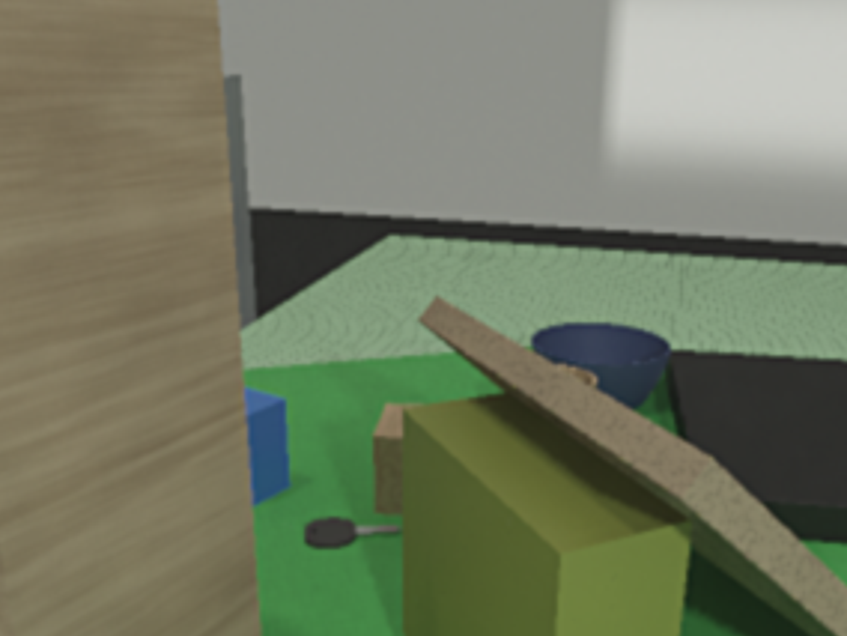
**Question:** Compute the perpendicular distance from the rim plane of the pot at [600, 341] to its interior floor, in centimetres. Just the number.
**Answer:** 3.3

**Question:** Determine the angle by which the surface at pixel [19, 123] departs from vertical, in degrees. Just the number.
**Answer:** 0

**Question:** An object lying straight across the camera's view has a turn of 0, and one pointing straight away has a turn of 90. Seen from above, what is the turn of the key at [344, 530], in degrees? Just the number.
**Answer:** 2

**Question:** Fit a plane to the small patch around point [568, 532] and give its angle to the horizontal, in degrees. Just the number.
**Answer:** 1

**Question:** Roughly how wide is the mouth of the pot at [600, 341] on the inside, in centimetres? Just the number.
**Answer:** 9.7

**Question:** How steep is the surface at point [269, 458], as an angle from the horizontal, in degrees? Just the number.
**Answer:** 90

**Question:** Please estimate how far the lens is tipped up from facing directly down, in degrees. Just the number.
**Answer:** 74

